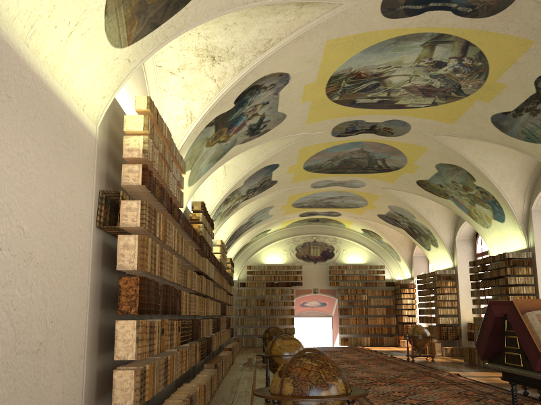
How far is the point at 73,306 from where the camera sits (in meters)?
6.66

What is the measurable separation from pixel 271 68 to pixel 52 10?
6.99 metres

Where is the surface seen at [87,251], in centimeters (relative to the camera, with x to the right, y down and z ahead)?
(-220, 58, 718)

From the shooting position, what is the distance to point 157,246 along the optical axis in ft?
29.0

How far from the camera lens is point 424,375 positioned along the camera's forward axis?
17.9 metres

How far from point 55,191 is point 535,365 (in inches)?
206

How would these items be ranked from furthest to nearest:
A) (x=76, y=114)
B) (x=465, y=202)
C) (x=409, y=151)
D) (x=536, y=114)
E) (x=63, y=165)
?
(x=465, y=202) → (x=409, y=151) → (x=536, y=114) → (x=76, y=114) → (x=63, y=165)

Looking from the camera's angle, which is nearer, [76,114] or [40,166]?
[40,166]

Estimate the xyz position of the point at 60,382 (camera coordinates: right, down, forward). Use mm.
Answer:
(-2177, 1866, 6206)

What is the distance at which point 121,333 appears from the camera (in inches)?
299

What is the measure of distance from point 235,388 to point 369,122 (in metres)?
8.56

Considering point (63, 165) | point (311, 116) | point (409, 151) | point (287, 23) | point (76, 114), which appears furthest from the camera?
point (409, 151)

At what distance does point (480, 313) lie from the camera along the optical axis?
22.1 m

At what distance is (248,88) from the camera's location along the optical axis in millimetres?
12516

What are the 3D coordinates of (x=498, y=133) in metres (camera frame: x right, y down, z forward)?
(6.33, -1.93, 16.64)

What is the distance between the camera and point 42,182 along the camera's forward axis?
5702 mm

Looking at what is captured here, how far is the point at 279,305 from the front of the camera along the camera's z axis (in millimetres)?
35997

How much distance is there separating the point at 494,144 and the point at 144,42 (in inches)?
531

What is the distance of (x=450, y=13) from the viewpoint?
37.7 ft

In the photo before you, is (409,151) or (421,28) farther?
(409,151)

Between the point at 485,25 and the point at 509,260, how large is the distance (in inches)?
401

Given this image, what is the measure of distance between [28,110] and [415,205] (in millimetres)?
23369
